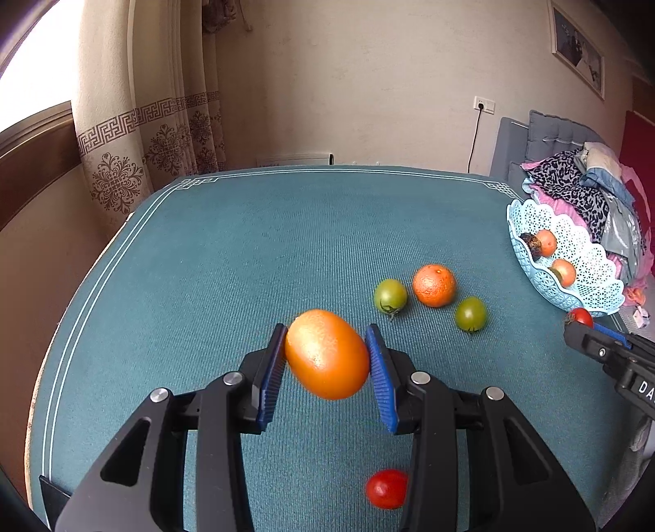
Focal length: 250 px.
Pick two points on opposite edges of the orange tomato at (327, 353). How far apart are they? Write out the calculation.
True size ~ 3.4 cm
Edges: (299, 382), (353, 328)
Size in pixels = sqrt((353 - 299)**2 + (382 - 328)**2) = 76 px
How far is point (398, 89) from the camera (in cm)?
107.5
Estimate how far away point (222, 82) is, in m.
0.96
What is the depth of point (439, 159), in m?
1.36
